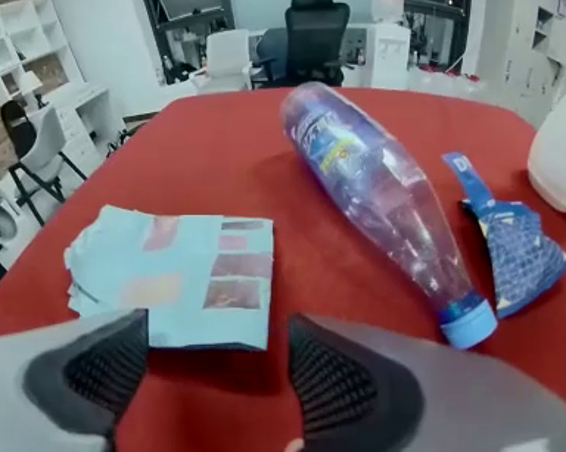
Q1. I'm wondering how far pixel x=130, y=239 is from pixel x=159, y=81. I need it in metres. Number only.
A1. 2.79

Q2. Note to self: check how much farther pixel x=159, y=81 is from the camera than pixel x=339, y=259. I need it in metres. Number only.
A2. 1.82

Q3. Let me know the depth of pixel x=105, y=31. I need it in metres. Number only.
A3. 1.35

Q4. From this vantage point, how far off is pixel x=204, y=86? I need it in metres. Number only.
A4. 1.81

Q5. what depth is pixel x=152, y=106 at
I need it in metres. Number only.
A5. 2.16

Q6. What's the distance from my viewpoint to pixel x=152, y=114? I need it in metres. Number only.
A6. 2.23

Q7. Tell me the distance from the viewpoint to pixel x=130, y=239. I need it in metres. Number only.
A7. 0.15

